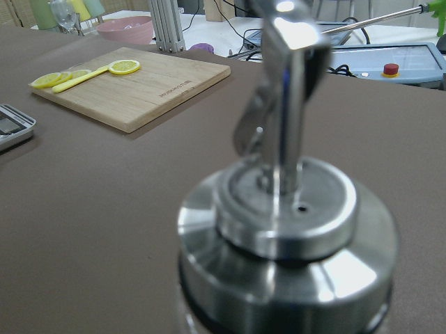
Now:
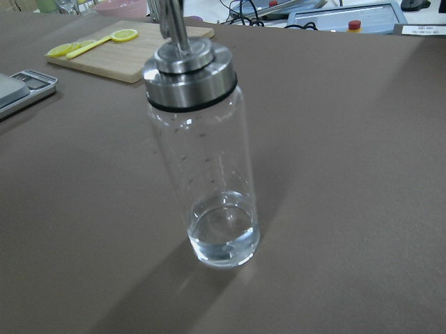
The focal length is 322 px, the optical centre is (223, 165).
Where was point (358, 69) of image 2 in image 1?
[423, 139]
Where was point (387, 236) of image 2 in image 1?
out of view
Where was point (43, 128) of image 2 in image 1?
[6, 193]
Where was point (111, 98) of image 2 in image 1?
[99, 153]
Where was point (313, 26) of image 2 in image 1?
[346, 69]
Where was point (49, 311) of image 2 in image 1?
out of view
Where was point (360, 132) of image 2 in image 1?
out of view
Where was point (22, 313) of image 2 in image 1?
out of view
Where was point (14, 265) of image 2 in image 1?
out of view
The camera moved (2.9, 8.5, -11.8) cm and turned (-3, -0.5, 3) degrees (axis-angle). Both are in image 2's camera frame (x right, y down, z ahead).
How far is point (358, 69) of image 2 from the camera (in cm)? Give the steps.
Match in image 1: (423, 139)
Lens distortion: small
With the camera's turn undone = (423, 139) rotated by (3, 0.5, -3) degrees = (426, 111)
Shift in x = 426 − 358 = 68 px
Pixels from centre = 426 − 223 = 203 px
Depth = (focal length × move right − pixels from centre × move ahead) / shift = (322 × 2.9 − 203 × (-11.8)) / 68 = (933.8 − (-2395.4)) / 68 = 3329.2 / 68 = 49.0 cm
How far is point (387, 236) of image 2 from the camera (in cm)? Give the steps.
Match in image 1: out of view, so can't triangulate
Depth by eye ≈ 26.1 cm
